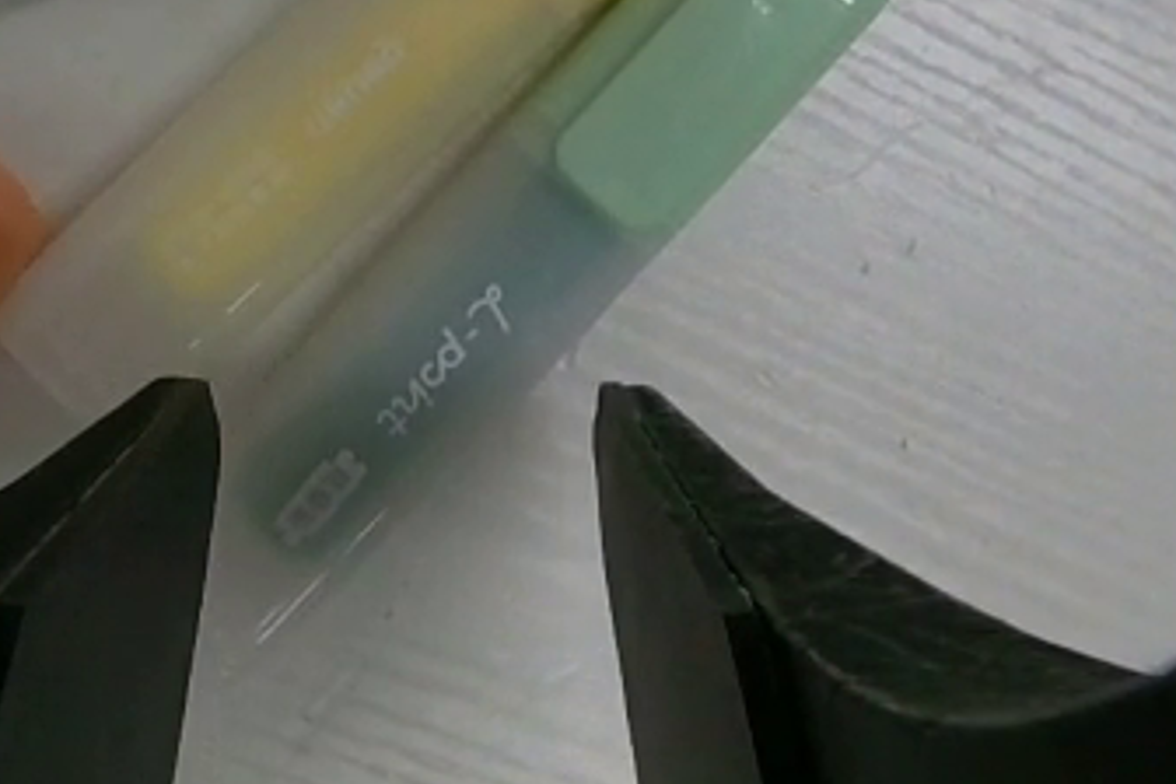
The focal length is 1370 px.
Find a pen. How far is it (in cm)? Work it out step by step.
Location: (509, 260)
Opposite edges: (480, 150), (625, 287)
Apparent size = √((625 − 480)² + (287 − 150)²) = 199 px
Real size ≈ 2.3 cm
Depth = focal length × real size / apparent size = 1370 × 2.3 / 199 = 15.8 cm
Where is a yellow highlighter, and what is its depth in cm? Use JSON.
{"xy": [355, 99], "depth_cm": 15.6}
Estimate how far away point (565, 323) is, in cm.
16.2
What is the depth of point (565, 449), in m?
0.17
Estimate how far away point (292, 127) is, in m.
0.16
